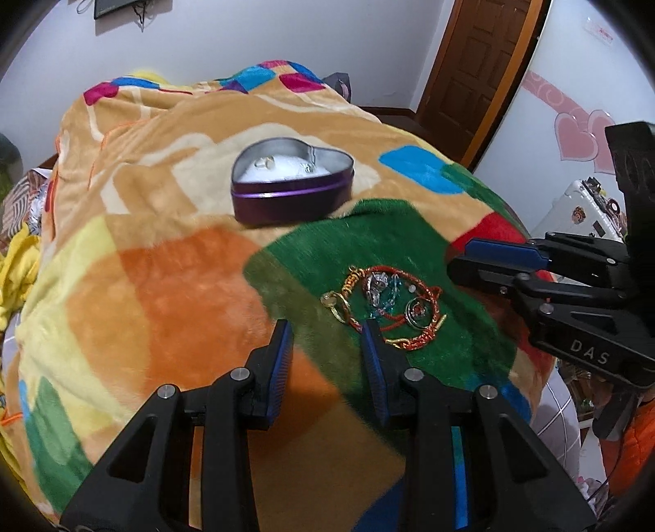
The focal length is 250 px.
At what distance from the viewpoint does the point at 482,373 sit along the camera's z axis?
12.6 centimetres

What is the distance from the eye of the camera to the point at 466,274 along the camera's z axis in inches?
5.08

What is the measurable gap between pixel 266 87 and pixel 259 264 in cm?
64.2

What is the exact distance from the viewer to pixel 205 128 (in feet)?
0.793

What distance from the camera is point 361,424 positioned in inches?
3.92

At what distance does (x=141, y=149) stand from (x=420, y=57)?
2168mm

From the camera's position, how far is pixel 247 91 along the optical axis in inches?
21.79

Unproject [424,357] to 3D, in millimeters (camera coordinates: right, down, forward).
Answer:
(54, 53, 129)

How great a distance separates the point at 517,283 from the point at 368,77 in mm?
1930

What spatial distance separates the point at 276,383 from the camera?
0.262 ft

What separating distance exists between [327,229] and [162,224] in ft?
0.397

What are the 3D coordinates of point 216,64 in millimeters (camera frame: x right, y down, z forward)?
(-597, -1065, 926)

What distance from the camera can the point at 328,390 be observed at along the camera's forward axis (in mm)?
109

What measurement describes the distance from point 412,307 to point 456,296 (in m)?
0.040

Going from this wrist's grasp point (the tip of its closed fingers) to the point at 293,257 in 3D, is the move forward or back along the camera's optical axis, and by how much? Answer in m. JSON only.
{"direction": "forward", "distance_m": 0.037}

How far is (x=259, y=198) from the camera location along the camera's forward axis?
162mm

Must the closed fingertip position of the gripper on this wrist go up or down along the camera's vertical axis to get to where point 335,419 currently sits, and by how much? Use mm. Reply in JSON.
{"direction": "down", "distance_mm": 36}

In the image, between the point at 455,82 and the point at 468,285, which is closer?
the point at 468,285

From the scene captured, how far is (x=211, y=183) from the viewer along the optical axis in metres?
0.204

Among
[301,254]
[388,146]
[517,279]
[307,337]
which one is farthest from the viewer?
[388,146]

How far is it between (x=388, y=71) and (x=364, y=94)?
11.29 inches

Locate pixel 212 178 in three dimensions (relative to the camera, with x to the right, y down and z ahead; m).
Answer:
(-0.108, -0.080, 0.208)

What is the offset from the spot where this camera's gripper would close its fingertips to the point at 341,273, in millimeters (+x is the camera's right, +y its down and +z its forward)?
(9, -29, 32)

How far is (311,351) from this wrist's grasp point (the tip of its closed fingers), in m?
0.015

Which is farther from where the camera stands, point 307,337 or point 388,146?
point 388,146

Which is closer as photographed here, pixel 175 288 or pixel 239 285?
pixel 175 288

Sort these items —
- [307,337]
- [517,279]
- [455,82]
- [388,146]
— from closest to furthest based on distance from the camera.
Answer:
[517,279] < [307,337] < [388,146] < [455,82]
